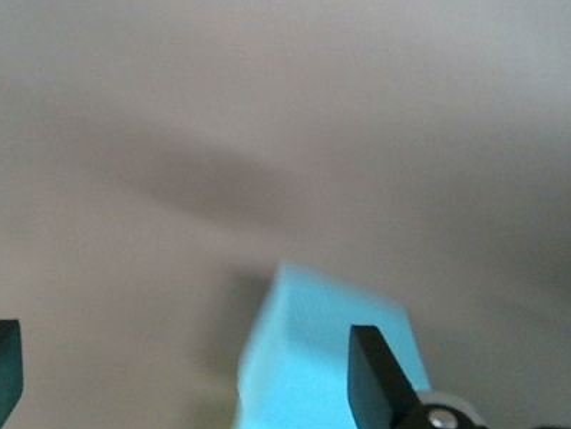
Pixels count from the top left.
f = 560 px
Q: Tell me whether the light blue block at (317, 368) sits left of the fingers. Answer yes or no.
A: no
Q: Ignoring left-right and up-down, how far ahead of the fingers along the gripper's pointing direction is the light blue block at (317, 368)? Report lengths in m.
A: 0.025 meters
